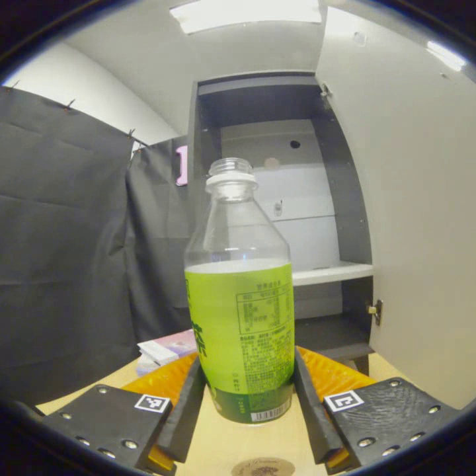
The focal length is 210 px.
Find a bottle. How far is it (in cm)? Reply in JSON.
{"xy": [240, 291], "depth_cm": 8.1}
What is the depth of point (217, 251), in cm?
8.7
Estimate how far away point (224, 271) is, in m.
0.08
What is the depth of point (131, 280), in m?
0.46
